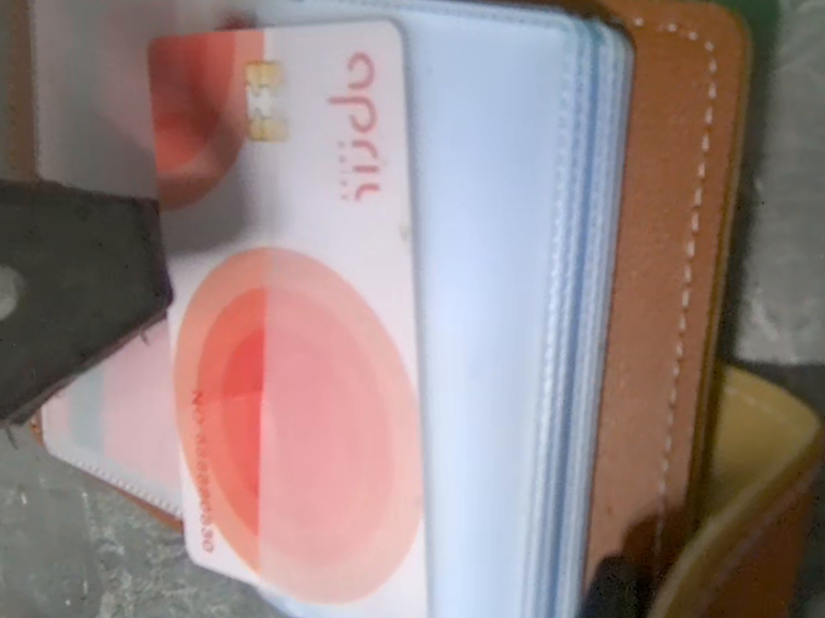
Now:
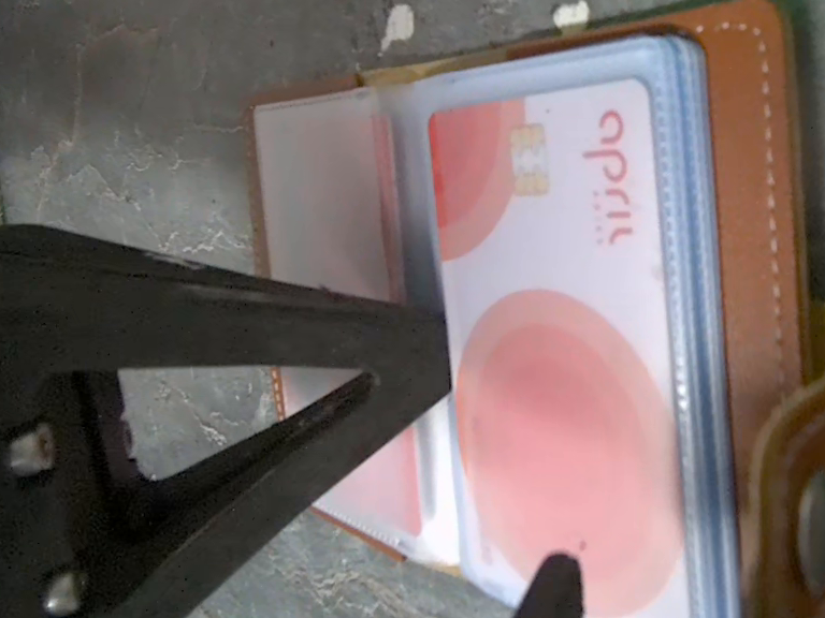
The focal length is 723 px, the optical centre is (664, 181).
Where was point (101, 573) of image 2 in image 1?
moved
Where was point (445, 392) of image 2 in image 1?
moved
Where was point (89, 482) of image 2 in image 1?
moved
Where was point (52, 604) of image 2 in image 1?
out of view
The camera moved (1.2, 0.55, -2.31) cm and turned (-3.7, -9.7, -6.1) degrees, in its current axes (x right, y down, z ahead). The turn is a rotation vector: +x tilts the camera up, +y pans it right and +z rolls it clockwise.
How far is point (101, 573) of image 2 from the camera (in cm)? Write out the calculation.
In image 1: it moved, so can't triangulate
Depth by eye ~ 11.4 cm
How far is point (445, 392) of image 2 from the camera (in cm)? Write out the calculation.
In image 1: it moved, so can't triangulate
Depth by eye ~ 14.3 cm
